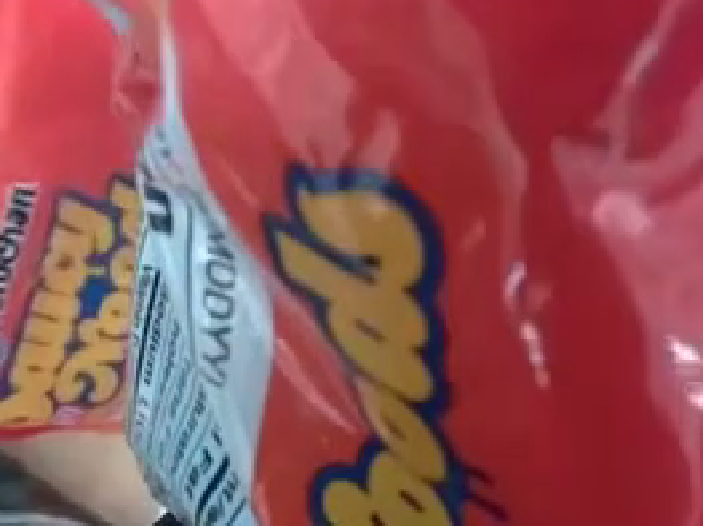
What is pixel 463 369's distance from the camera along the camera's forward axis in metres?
0.056

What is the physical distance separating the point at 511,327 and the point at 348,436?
0.56 inches

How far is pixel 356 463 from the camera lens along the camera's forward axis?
6.0cm

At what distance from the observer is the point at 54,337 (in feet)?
0.742

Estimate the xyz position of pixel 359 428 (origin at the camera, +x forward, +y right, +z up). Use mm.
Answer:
(60, 0, -12)

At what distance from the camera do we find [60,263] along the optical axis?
222 mm

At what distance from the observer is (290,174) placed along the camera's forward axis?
61mm

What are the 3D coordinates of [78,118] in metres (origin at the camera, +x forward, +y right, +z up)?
(0.219, -0.069, 0.036)

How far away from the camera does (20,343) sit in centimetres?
22.2

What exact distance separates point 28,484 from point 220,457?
305mm

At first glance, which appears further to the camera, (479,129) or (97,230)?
(97,230)

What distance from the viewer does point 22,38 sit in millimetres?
209

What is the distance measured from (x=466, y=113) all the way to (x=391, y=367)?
17mm

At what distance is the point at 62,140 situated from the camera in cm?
21.7

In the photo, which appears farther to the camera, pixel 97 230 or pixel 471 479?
pixel 97 230

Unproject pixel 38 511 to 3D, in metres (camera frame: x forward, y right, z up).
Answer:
(0.335, -0.128, -0.101)

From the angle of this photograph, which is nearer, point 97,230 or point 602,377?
point 602,377

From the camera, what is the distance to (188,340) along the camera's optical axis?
0.232ft

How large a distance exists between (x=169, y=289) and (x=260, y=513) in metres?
0.021

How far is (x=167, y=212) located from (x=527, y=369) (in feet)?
0.108
